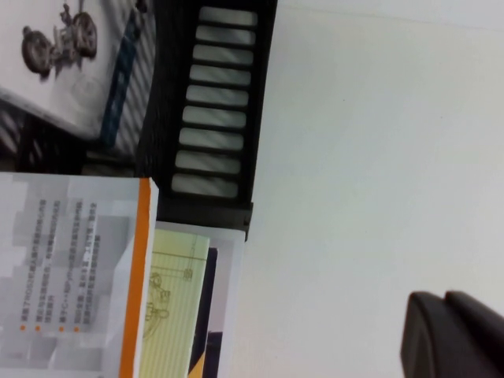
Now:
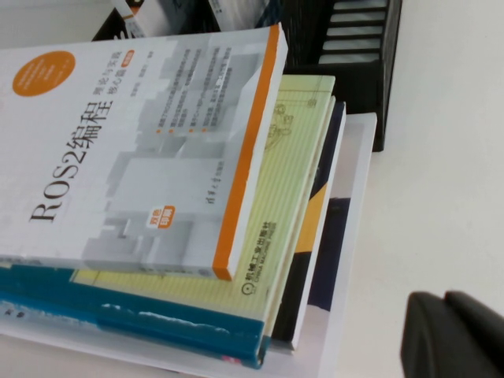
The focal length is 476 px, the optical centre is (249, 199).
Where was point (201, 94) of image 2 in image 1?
[67, 274]
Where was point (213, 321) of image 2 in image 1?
out of view
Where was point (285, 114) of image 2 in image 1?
[161, 288]
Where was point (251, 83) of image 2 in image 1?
[124, 263]
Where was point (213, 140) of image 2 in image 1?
[88, 344]
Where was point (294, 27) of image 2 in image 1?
[160, 122]
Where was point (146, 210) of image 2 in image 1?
out of view
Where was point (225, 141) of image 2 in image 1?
[102, 347]
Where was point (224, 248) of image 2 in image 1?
out of view
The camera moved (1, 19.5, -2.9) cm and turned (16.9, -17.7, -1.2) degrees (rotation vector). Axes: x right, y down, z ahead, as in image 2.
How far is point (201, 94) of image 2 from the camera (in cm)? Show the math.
Match in image 1: (67, 274)
Lens distortion: small
With the camera's turn undone = (67, 274) rotated by (-16.9, 17.7, 1.2) degrees = (211, 417)
Parallax in y = 417 - 94 = 323 px
Pixels from centre = 417 - 199 = 218 px
Depth = (focal length * move down - pixels from centre * move ahead) / parallax = (476 * 19.5 - 218 * (-2.9)) / 323 = (9282 - (-632.2)) / 323 = 9914.2 / 323 = 30.7 cm
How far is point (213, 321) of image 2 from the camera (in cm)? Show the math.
Match in image 1: out of view, so can't triangulate
Depth: about 24.1 cm
